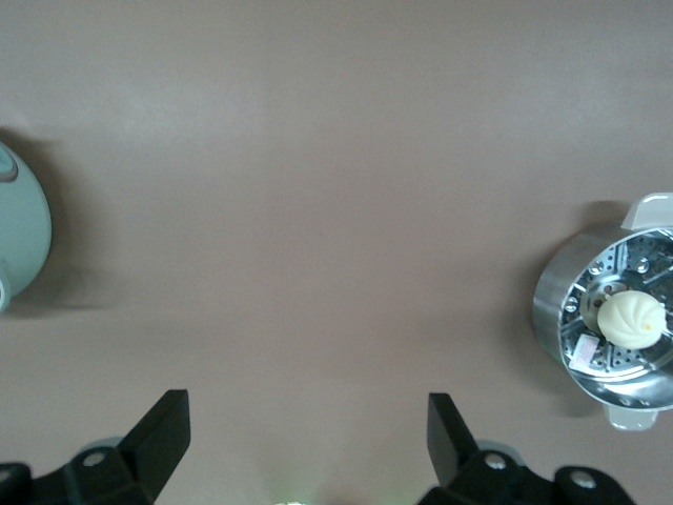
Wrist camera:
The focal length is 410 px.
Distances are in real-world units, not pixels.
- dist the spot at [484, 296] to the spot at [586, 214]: 17.4 centimeters
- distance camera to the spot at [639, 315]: 53.1 centimeters
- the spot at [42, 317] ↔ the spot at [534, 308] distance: 71.5 centimeters
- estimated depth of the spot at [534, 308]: 56.3 centimeters
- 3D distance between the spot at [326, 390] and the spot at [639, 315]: 44.1 centimeters
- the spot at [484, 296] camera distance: 57.3 centimeters
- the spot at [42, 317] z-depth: 60.0 centimeters
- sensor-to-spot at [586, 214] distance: 54.5 centimeters
